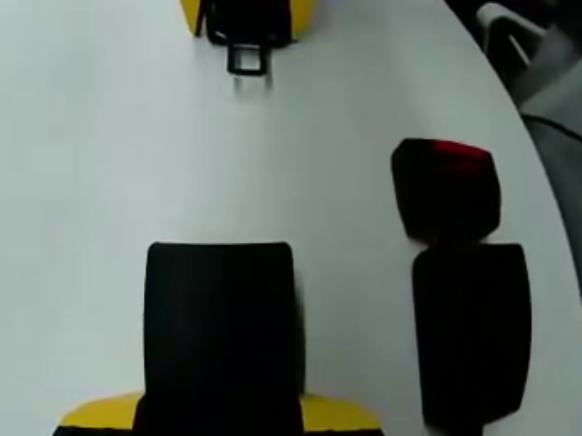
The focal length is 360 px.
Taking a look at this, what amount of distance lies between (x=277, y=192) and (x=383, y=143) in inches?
2.70

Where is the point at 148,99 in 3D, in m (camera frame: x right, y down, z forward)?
(-0.076, -0.067, 0.178)

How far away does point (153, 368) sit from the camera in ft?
0.317

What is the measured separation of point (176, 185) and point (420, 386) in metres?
0.144

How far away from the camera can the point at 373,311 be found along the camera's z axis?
0.489ft

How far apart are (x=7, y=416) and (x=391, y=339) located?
17.3cm

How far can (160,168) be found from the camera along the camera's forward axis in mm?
161

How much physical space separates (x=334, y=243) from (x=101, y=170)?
11.7 centimetres

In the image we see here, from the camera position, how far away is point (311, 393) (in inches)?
5.13

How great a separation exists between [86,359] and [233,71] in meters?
0.165

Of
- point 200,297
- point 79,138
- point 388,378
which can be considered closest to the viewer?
point 200,297

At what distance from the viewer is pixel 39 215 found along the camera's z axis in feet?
0.458

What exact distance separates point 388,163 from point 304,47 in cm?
9.6

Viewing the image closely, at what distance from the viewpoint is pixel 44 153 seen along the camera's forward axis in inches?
6.06

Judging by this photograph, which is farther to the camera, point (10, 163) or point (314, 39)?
point (314, 39)

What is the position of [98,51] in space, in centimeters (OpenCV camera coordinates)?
(-12.2, -11.3, 19.1)

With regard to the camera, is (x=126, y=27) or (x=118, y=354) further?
(x=126, y=27)

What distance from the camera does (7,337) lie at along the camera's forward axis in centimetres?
11.3

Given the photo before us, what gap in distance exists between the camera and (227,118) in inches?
7.05

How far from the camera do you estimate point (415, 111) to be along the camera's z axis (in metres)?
0.205

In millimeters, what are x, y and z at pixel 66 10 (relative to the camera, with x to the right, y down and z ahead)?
(-172, -173, 210)

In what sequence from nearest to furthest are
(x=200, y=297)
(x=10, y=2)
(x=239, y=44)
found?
(x=200, y=297) → (x=239, y=44) → (x=10, y=2)

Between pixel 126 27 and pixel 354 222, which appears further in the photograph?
pixel 126 27
